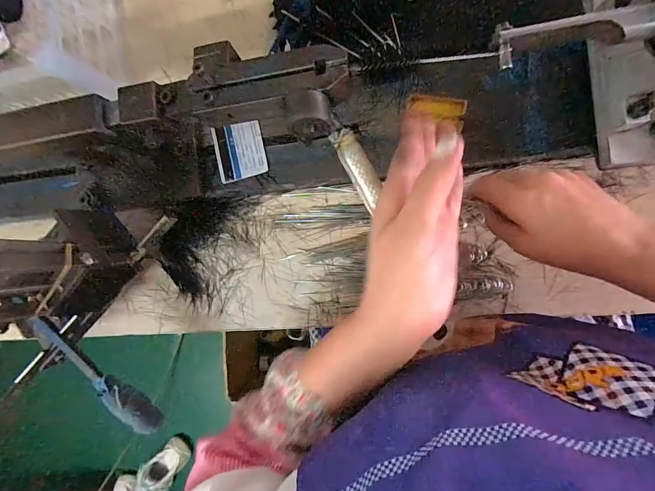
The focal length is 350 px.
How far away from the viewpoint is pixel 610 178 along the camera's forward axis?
13.50 inches

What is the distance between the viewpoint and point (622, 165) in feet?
0.90

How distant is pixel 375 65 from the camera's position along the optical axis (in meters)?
0.36

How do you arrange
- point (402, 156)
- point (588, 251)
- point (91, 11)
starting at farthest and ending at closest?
point (91, 11) > point (588, 251) > point (402, 156)

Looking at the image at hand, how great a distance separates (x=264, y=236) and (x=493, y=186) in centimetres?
24.8

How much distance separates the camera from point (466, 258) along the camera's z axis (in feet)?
1.21

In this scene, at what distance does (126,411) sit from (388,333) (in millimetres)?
303

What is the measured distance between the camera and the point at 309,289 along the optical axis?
1.323 feet

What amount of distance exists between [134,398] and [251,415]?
0.17 m

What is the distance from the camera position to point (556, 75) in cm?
30.8

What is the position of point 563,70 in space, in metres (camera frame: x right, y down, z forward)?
(0.207, -0.154, 0.304)

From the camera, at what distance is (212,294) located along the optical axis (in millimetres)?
423

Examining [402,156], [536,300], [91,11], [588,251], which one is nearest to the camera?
[402,156]

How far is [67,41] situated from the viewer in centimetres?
35.6

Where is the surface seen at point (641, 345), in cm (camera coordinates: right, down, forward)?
(20.4, 6.5, 22.5)

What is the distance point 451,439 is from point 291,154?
293mm

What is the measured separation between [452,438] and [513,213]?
0.590 ft

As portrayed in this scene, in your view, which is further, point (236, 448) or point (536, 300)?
point (536, 300)

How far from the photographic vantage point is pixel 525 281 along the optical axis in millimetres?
361

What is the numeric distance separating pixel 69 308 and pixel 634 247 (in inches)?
18.31

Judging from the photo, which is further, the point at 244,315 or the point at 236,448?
the point at 244,315

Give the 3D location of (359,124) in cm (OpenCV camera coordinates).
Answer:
(3.2, -12.1, 34.6)
